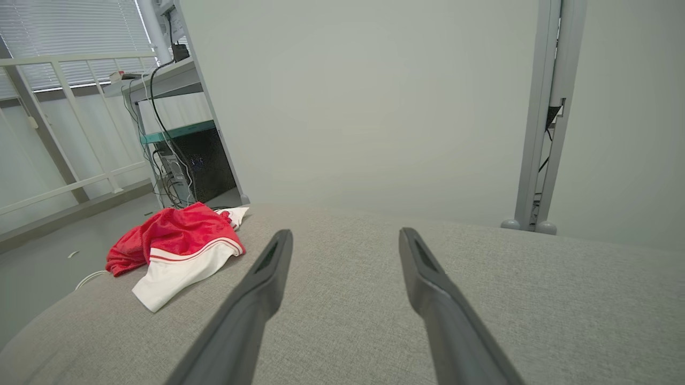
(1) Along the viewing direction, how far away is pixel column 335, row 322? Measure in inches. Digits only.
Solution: 9.6
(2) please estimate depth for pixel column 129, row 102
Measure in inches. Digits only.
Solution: 51.5
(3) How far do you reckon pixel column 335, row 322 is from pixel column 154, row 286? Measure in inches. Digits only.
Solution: 9.7
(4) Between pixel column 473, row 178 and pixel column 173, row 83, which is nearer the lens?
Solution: pixel column 473, row 178
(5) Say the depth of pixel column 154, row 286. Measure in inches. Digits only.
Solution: 12.9
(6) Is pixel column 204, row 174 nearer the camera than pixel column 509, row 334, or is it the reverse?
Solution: pixel column 509, row 334
